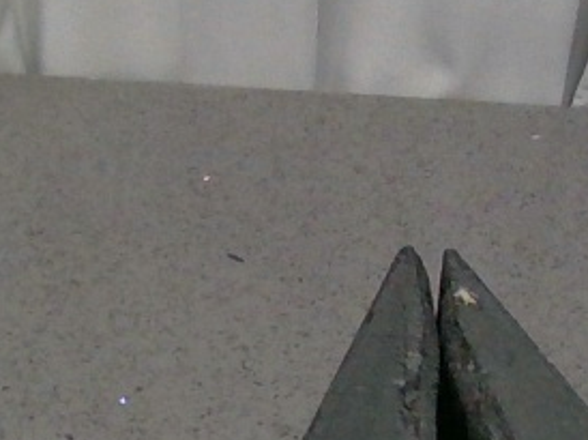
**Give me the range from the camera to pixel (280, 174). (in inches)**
22.1 in.

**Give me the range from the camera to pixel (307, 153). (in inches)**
22.8 in.

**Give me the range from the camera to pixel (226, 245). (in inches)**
20.0 in.

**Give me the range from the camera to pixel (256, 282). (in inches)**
19.2 in.

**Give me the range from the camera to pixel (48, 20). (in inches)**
24.0 in.

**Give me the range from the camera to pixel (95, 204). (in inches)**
21.0 in.

